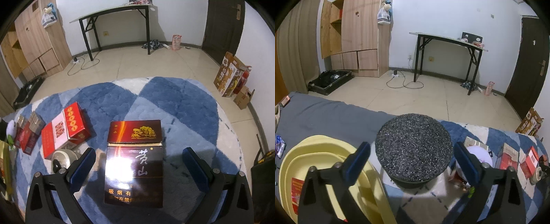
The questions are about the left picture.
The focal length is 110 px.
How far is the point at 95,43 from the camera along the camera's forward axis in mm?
1422

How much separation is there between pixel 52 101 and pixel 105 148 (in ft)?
0.685

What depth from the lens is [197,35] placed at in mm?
1255

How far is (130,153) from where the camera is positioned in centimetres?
10.7

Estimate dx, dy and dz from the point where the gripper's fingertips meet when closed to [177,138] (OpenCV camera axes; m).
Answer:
(0.050, -0.010, 0.003)

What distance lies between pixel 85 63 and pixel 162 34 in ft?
4.355

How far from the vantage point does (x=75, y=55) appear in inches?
59.61

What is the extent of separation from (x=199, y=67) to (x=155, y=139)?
1.419 meters

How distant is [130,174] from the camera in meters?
0.096

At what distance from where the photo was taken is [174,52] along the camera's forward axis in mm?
1332

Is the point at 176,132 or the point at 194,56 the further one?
the point at 194,56

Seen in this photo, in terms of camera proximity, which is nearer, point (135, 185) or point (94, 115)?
point (135, 185)

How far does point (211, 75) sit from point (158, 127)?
4.468 ft

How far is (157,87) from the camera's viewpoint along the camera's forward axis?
0.187 meters

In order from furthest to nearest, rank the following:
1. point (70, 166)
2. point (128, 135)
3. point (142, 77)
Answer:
point (142, 77) > point (128, 135) > point (70, 166)

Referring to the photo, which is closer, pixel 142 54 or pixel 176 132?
pixel 176 132

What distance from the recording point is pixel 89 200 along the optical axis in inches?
3.99

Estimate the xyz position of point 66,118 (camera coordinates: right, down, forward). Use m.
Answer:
(-0.119, 0.000, 0.147)

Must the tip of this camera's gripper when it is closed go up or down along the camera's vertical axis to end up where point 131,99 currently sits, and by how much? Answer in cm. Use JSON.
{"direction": "up", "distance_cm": 6.8}

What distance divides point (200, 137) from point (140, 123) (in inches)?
3.39

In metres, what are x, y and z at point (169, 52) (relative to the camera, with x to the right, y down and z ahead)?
(0.445, -0.945, 1.309)

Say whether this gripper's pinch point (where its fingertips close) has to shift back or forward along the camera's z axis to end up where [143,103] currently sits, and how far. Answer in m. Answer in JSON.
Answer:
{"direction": "forward", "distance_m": 0.039}

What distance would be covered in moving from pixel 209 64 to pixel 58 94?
5.583 feet

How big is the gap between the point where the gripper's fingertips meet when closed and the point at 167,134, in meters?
0.040

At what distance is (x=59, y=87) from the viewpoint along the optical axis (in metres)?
1.073

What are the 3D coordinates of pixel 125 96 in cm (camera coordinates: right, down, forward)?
(-2.2, -3.8, 18.4)

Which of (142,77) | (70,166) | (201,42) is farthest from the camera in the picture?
(201,42)
